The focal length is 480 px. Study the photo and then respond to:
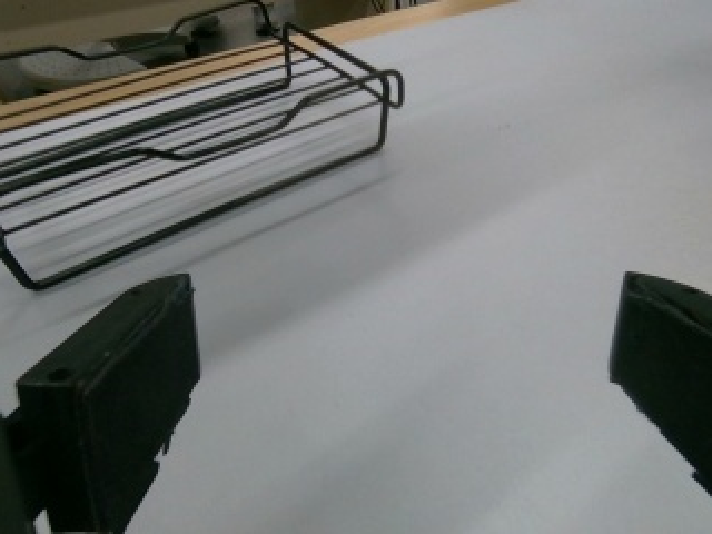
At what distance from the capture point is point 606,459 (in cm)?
15.9

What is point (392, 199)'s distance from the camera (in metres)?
0.259

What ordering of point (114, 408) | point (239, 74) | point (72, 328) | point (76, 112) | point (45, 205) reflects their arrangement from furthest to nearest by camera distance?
point (239, 74) → point (76, 112) → point (45, 205) → point (72, 328) → point (114, 408)

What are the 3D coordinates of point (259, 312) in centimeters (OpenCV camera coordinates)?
(-4.1, 1.9, 20.4)

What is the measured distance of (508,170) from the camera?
279 mm

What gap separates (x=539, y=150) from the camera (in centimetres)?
29.5

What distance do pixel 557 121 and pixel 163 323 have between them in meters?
0.310

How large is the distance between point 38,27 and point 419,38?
3.692 ft

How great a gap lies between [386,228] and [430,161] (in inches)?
2.62

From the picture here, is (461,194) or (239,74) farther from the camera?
(239,74)

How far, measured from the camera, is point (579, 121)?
320 mm

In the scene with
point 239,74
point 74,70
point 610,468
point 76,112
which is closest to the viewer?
point 610,468

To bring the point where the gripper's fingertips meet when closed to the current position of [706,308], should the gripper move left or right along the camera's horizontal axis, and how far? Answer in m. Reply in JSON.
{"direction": "right", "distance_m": 0.047}

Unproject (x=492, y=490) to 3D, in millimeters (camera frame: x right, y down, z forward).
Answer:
(43, 71, 152)

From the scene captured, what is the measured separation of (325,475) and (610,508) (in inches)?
3.49

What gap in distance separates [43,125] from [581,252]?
0.332 metres

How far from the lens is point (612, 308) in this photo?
20.5cm

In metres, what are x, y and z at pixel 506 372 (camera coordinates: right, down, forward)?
(0.057, 0.040, 0.182)

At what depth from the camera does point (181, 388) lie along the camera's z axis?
0.085 meters

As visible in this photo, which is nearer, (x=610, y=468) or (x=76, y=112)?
(x=610, y=468)

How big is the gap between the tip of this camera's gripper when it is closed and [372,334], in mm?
85

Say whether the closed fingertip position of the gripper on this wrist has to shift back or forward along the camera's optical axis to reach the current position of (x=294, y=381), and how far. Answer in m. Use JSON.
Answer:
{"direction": "forward", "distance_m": 0.067}

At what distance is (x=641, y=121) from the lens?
0.320 m

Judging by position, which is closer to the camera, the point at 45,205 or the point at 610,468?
the point at 610,468

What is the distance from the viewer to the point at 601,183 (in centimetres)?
27.0

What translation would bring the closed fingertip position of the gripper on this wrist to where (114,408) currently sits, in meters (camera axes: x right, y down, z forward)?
(-0.042, 0.012, -0.048)

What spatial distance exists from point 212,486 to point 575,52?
420 mm
